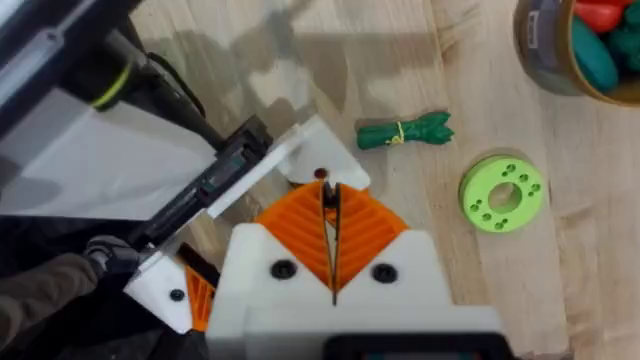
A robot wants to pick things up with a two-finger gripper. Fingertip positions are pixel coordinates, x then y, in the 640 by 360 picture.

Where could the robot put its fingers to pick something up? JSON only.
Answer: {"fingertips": [[403, 147], [405, 109]]}

